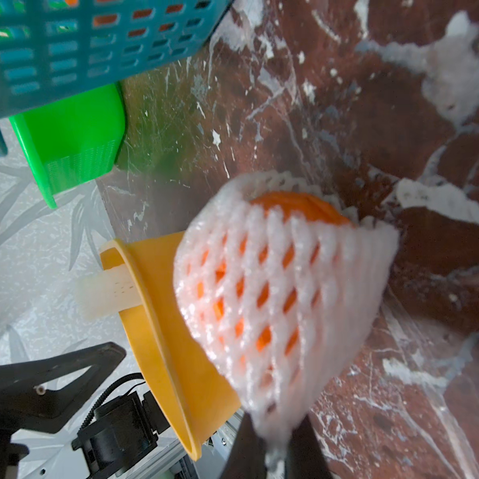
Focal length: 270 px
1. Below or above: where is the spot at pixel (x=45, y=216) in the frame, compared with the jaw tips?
above
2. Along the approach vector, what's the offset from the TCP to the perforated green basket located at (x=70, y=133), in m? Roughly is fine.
0.21 m
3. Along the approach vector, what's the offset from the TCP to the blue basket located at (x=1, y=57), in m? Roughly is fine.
0.03 m
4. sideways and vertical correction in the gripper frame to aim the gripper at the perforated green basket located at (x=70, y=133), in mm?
200 mm to the left, 58 mm up
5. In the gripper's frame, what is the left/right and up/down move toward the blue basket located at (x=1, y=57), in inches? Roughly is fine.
3 in to the left, 4 in up
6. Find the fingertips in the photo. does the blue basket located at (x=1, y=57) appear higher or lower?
higher
